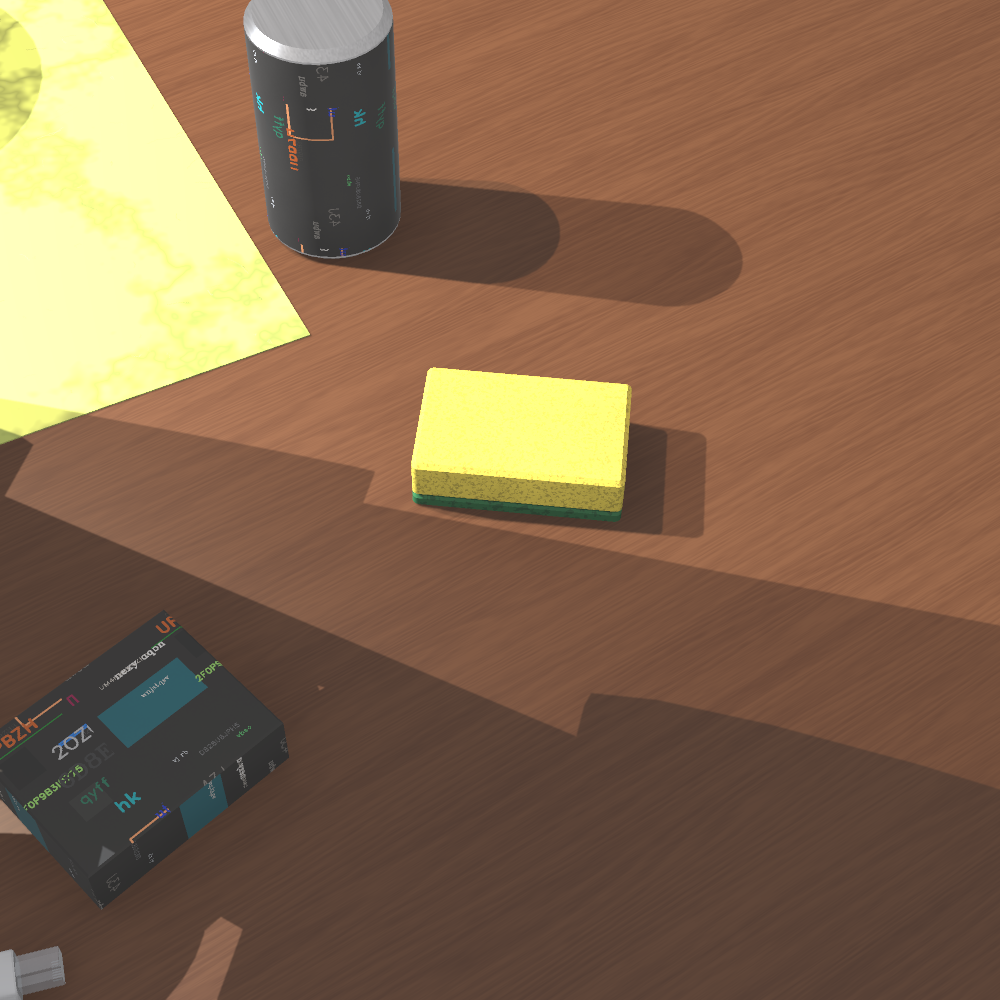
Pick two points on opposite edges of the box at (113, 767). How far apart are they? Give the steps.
Physical size ≈ 9.1 cm
Edges: (32, 833), (230, 673)
Size in the image = sqrt((230 - 32)^2 + (833 - 673)^2) = 255 px
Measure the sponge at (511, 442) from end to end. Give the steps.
Physical size ≈ 8.9 cm
Edges: (416, 434), (626, 453)
Size in the image = sqrt((626 - 416)^2 + (453 - 434)^2) = 211 px
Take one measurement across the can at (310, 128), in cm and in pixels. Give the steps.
Physical size ≈ 6.4 cm
Edges: (257, 130), (397, 125)
Size in the image = sqrt((397 - 257)^2 + (130 - 125)^2) = 140 px
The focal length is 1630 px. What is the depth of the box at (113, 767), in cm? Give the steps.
Depth = focal length * physical size / size in the image = 1630 * 9.1 / 255 = 58.2 cm
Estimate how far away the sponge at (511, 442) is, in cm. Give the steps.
Depth = focal length * physical size / size in the image = 1630 * 8.9 / 211 = 68.8 cm
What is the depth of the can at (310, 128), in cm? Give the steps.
Depth = focal length * physical size / size in the image = 1630 * 6.4 / 140 = 74.5 cm
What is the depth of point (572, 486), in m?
0.68
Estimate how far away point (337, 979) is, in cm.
57.1
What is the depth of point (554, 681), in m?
0.65
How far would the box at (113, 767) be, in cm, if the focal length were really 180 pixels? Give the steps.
Depth = focal length * physical size / size in the image = 180 * 9.1 / 255 = 6.4 cm
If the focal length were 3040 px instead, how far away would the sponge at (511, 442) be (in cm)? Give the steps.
Depth = focal length * physical size / size in the image = 3040 * 8.9 / 211 = 128.2 cm
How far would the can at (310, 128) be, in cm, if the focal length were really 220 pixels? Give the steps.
Depth = focal length * physical size / size in the image = 220 * 6.4 / 140 = 10.1 cm
